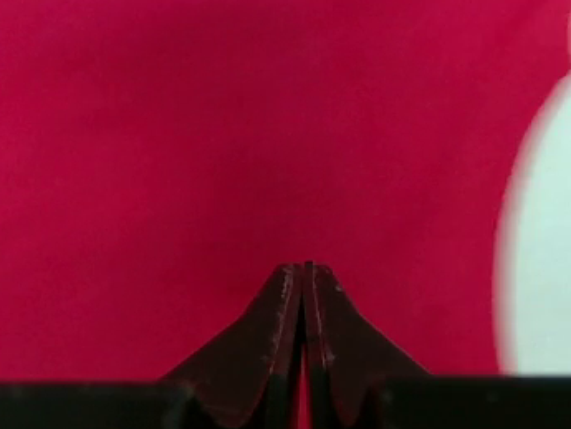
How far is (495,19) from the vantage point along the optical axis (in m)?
0.202

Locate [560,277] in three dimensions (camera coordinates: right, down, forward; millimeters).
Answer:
(102, 23, 239)

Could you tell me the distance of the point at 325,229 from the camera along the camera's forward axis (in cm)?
20.1

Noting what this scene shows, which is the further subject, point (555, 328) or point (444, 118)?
point (555, 328)

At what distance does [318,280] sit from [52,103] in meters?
0.090

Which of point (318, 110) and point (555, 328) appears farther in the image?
point (555, 328)

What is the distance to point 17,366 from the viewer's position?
18.2 cm

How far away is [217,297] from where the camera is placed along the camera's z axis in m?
0.195

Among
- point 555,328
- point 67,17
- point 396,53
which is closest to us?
point 67,17

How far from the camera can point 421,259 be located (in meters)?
0.214

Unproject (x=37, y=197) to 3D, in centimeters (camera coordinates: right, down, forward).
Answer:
(-6.6, -0.5, 17.4)

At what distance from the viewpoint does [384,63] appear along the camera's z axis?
0.644 feet

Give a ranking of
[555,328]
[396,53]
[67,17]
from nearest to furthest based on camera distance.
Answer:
[67,17] < [396,53] < [555,328]

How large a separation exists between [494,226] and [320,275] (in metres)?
0.112

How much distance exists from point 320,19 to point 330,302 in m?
0.103

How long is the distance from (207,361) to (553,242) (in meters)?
0.182

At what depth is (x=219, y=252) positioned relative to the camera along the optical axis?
0.192 meters

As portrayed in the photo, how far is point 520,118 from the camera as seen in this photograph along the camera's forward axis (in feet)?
0.706

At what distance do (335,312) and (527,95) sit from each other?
0.457ft

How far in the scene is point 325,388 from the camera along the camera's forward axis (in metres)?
0.078

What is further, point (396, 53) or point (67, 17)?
point (396, 53)

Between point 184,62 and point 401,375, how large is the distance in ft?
0.398

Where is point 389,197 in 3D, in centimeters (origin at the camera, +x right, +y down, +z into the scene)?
(3.3, -0.5, 20.5)
